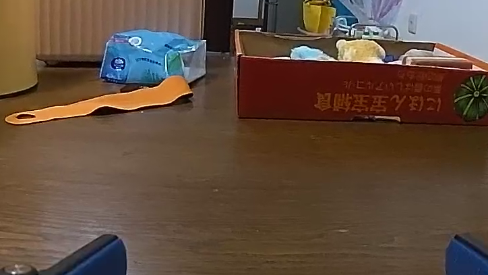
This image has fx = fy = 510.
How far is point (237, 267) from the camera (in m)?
0.283
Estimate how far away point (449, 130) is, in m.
0.577
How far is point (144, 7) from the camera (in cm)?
75.4
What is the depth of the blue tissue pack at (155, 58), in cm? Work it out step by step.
True size ≈ 14.6 cm
Endpoints: (103, 55), (205, 62)
Size in the image = √((205 − 103)² + (62 − 55)²) = 102 px
Depth = focal length × true size ÷ size in the image = 510 × 14.6 ÷ 102 = 73.0 cm
